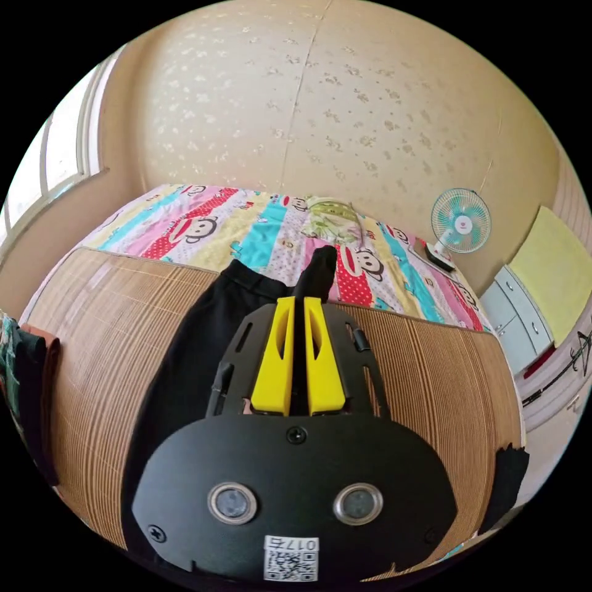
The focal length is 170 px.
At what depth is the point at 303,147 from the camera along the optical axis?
0.783 meters

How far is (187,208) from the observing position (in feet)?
2.353

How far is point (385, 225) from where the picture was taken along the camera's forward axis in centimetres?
102.0

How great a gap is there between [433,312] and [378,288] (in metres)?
0.269

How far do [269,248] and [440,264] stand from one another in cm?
102.0

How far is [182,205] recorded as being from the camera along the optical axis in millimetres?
733

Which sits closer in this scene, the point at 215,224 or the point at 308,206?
the point at 215,224

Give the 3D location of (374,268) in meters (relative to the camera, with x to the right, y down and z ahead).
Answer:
(0.316, -0.139, 0.649)

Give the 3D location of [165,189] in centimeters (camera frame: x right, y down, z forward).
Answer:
(-94.8, -82.1, 87.9)

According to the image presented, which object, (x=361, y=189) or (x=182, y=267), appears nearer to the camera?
(x=182, y=267)

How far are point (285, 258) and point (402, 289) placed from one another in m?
0.467

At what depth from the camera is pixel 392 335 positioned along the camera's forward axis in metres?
0.448

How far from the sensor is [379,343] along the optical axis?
0.424 m

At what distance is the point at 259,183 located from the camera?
965 mm

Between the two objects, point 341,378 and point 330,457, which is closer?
point 330,457

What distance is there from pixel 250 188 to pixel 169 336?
107.6 cm

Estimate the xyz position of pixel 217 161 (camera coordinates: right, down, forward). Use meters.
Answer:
(-0.526, -0.952, 0.863)

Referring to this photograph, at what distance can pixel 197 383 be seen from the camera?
0.901ft

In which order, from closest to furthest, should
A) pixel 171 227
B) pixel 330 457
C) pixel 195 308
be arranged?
1. pixel 330 457
2. pixel 195 308
3. pixel 171 227

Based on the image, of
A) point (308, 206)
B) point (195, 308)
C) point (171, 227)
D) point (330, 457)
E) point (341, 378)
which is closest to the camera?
point (330, 457)

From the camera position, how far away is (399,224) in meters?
1.016

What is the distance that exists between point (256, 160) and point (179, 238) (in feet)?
2.448

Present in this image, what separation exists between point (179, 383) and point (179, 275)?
12.37 inches
